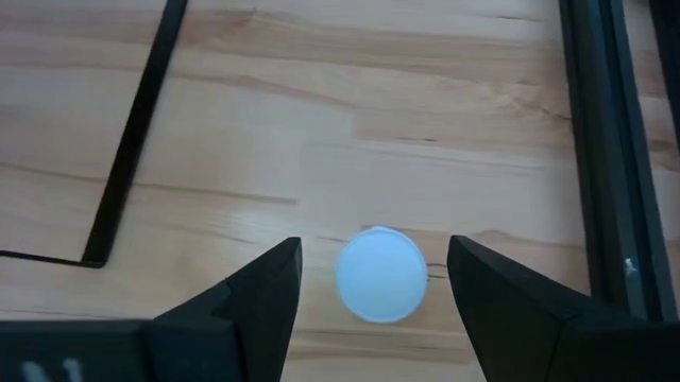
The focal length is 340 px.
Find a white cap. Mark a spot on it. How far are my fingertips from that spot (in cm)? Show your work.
Where the fingertips would meet: pixel (376, 251), depth ≈ 10.9 cm
White cap: pixel (380, 266), depth ≈ 9.7 cm
Ahead = object depth - fingertip depth = 9.7 - 10.9 = -1.2 cm
Right of the fingertips ≈ 0.0 cm
Down from the fingertips ≈ 0.2 cm
Straight-line distance = sqrt(ahead^2 + right^2 + down^2) = sqrt((-1.2)^2 + 0.0^2 + 0.2^2) = 1.2 cm
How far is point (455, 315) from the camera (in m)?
0.15
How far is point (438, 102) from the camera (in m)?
0.18
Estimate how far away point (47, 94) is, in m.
0.18
